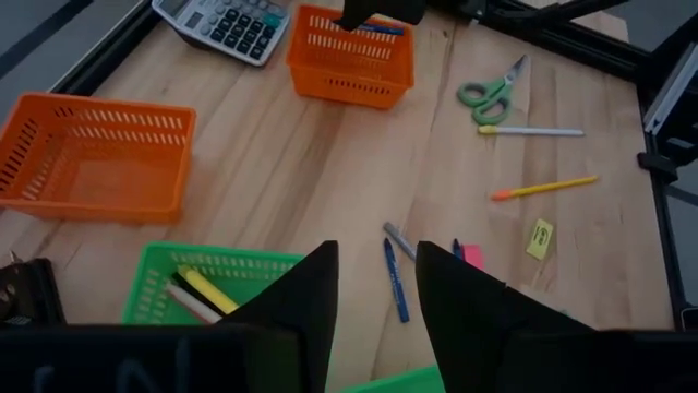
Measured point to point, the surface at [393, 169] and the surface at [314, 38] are 0.217 metres apart.
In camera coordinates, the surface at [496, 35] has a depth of 0.596 metres.
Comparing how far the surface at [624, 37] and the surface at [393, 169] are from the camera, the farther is the surface at [624, 37].
